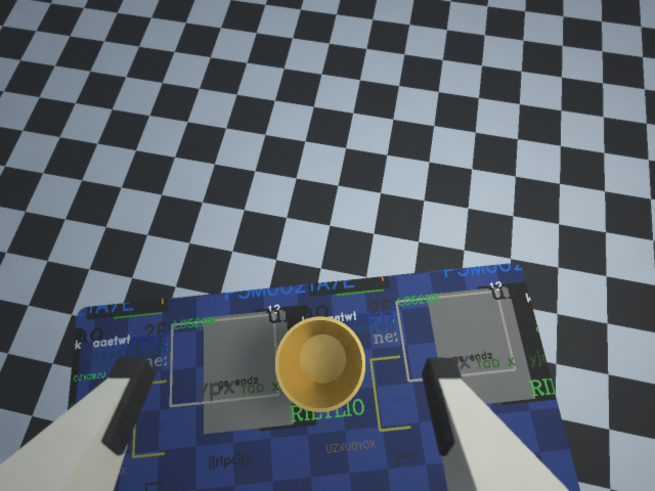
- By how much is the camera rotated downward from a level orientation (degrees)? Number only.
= 75
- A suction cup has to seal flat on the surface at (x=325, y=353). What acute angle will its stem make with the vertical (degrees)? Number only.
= 0
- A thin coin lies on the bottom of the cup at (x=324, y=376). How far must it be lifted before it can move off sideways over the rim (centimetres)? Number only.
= 6.3
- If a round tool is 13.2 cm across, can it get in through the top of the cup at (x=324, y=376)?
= nope
